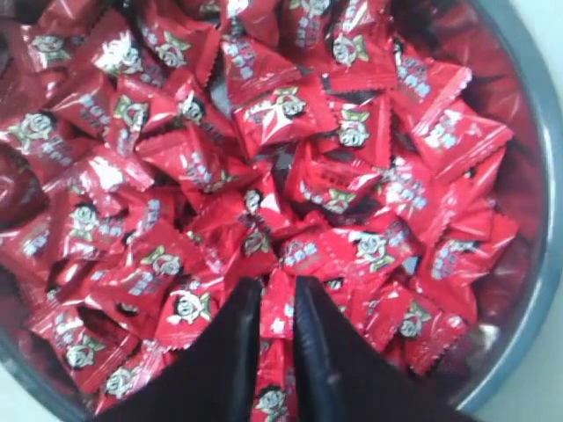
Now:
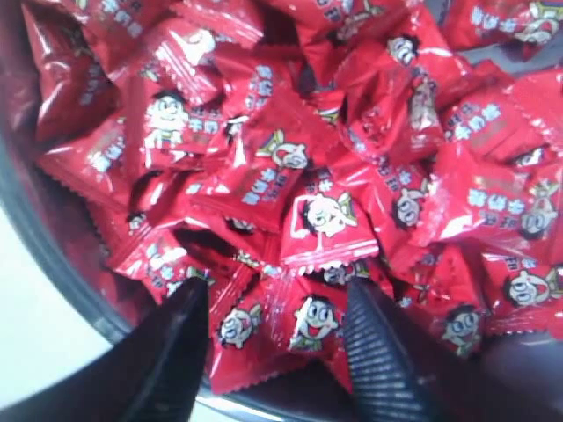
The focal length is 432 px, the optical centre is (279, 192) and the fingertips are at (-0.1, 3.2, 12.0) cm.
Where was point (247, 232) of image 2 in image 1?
[133, 313]
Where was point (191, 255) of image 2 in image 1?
[88, 326]
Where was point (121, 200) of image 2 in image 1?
[42, 275]
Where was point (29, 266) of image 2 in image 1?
out of view
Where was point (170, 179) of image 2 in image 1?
[81, 265]
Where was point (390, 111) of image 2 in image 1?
[230, 248]
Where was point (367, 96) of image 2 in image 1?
[216, 236]
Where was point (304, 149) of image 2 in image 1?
[179, 259]
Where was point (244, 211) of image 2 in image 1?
[131, 299]
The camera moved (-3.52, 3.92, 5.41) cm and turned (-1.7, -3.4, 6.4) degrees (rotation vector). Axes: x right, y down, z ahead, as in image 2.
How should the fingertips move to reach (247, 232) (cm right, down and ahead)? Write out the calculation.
In image 1: (133, 313)
Lens distortion: small
Corrected for the turn = (133, 313) rotated by (1.7, 3.4, -6.4) degrees = (175, 311)
Disparity in y = 311 - 232 = 79 px
Pixels from centre = 311 - 192 = 119 px
Depth = (focal length × move down - pixels from centre × move ahead) / disparity = (432 × 3.92 - 119 × 5.41) / 79 = (1693.44 - 643.79) / 79 = 1049.65 / 79 = 13.3 cm
Right of the camera = (x - centre x) × depth / focal length = (247 - 279) × 13.3 / 432 = -1.0 cm
Down from the camera = (y - centre y) × depth / focal length = (232 - 192) × 13.3 / 432 = 1.2 cm
From the fingertips = (right, down, depth) - fingertips = (-1.0, 1.2, 13.3) - (-0.1, 3.2, 12.0) = (-0.9, -2.0, 1.3) cm
Between the fingers? no
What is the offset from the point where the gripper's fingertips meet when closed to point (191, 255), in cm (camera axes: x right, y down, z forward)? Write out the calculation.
In image 1: (88, 326)
Lens distortion: small
Corrected for the turn = (88, 326) rotated by (1.7, 3.4, -6.4) degrees = (134, 328)
Disparity in y = 328 - 255 = 73 px
Pixels from centre = 328 - 192 = 136 px
Depth = (focal length × move down - pixels from centre × move ahead) / disparity = (432 × 3.92 - 136 × 5.41) / 73 = (1693.44 - 735.76) / 73 = 957.68 / 73 = 13.1 cm
Right of the camera = (x - centre x) × depth / focal length = (191 - 279) × 13.1 / 432 = -2.7 cm
Down from the camera = (y - centre y) × depth / focal length = (255 - 192) × 13.1 / 432 = 1.9 cm
From the fingertips = (right, down, depth) - fingertips = (-2.7, 1.9, 13.1) - (-0.1, 3.2, 12.0) = (-2.6, -1.3, 1.1) cm
Between the fingers? maybe
